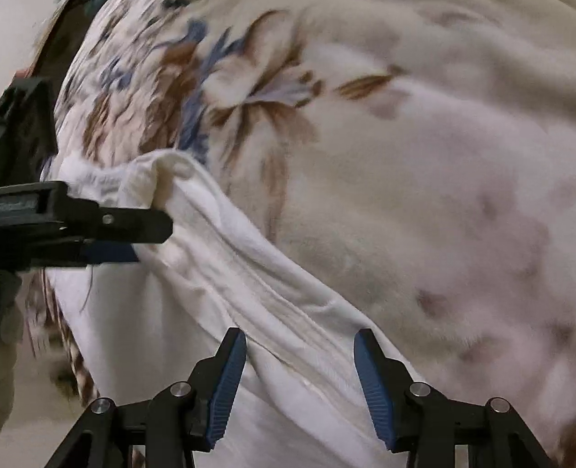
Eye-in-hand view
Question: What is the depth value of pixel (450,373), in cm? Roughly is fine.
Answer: Depth: 8 cm.

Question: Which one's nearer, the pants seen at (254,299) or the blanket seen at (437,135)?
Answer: Closer: the blanket

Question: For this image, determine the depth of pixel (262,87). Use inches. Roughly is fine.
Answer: Close to 5 in.

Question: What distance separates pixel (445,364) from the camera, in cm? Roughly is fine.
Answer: About 8 cm.

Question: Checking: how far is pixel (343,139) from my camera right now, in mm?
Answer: Looks like 111 mm.

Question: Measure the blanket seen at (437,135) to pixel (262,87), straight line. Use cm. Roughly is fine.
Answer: It's about 9 cm.

